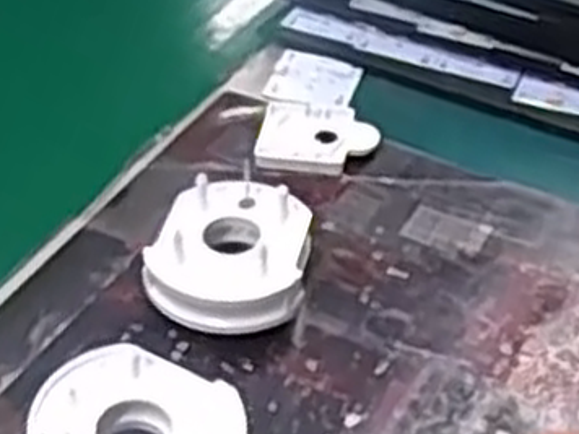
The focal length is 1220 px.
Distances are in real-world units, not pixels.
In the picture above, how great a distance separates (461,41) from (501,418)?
23.8cm

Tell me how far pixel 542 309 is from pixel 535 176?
0.087m

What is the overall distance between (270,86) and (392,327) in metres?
0.172

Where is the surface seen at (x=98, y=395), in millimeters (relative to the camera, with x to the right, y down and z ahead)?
(-65, 61, 426)

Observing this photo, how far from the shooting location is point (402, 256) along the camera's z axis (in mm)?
526

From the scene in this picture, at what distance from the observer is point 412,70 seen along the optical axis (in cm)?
62.6

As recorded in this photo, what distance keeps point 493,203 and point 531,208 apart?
17 mm

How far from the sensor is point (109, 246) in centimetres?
52.8

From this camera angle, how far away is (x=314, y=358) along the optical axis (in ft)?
1.587

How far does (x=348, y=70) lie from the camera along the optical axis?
2.062ft

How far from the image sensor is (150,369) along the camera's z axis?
1.424ft

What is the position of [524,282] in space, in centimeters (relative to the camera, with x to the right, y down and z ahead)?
(9.9, 2.7, 51.3)

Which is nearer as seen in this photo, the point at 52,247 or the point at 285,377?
the point at 285,377

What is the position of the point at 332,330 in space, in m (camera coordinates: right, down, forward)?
(0.017, 0.046, 0.495)

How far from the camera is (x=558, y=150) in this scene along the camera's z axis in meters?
0.580

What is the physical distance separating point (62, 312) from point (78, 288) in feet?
0.047

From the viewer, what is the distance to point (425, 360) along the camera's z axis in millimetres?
479

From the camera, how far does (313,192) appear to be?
1.837 ft

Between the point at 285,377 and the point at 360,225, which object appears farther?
the point at 360,225
